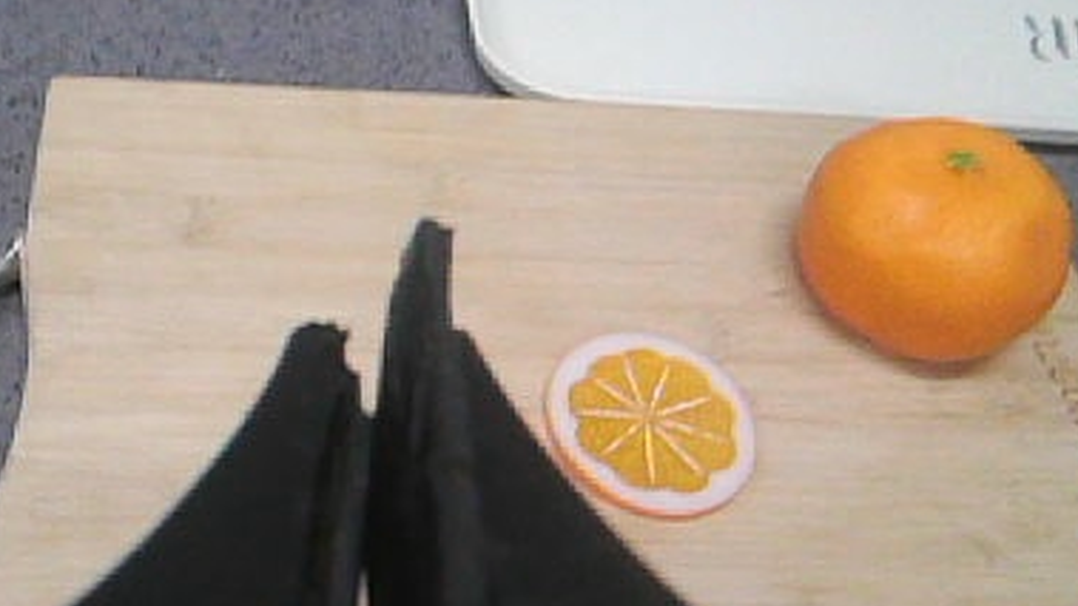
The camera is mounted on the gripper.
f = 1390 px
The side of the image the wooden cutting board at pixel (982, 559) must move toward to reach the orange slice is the left.
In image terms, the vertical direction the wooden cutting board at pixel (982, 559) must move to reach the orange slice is up.
